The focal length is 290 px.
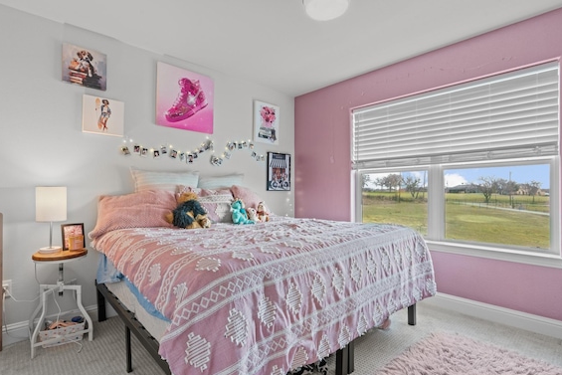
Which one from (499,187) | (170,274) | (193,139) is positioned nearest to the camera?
(170,274)

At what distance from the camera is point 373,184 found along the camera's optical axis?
347 cm

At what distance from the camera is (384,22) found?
2309 millimetres

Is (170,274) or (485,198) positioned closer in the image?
(170,274)

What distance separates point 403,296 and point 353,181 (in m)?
1.76

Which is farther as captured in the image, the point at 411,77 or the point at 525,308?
the point at 411,77

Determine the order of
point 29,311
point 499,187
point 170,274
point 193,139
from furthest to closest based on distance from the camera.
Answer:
1. point 193,139
2. point 499,187
3. point 29,311
4. point 170,274

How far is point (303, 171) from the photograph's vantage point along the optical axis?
411 centimetres

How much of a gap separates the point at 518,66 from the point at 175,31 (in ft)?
9.49

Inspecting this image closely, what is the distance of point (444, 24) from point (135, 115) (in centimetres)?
283

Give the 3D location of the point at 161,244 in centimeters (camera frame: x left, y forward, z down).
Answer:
(63, 150, 30)

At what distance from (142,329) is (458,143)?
9.68 feet

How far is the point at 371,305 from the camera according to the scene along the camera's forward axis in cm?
175

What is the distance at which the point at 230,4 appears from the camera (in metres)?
2.10

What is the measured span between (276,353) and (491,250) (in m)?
2.28

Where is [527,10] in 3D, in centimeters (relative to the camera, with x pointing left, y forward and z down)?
(-189, 221, -136)

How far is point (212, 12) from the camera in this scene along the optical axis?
7.20 ft

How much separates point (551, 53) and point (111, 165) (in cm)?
374

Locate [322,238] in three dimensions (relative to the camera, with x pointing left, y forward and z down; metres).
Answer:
(-0.25, 1.72, 0.31)

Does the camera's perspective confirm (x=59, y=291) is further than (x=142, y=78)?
No

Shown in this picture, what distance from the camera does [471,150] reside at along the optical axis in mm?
2633

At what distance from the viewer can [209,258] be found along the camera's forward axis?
1.20 metres

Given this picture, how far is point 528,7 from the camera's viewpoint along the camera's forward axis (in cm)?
217
